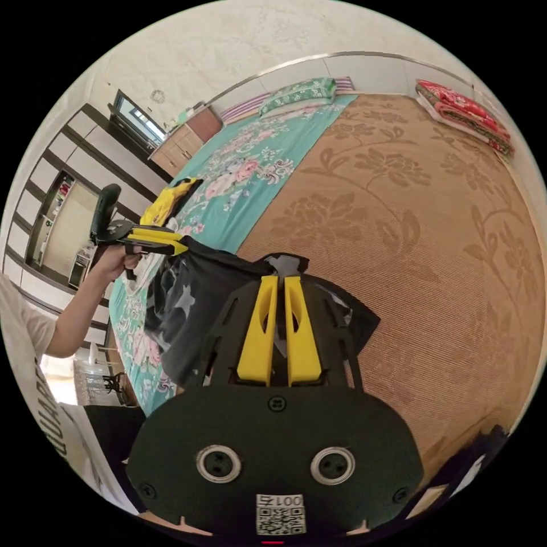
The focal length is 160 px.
**Question:** Which is nearer in depth, pixel column 248, row 199 or pixel column 343, row 249?
**Answer:** pixel column 343, row 249

**Question:** Which is nearer in depth, pixel column 341, row 201 or pixel column 268, row 156?
**Answer:** pixel column 341, row 201

**Question:** Which is nearer in depth, pixel column 183, row 175 or pixel column 374, row 323?
**Answer:** pixel column 374, row 323

**Question:** Does the gap between the lens and pixel column 235, row 201 exceed 0.6m?
**Answer:** No.

**Question:** Length of the straight line joining pixel column 248, row 199 and pixel column 341, row 201? I need it in m. Just the number.
**Answer:** 0.26

**Question:** How much is the distance from pixel column 183, row 175 to pixel column 374, row 323? I need it in m. Just the number.
**Answer:** 1.35

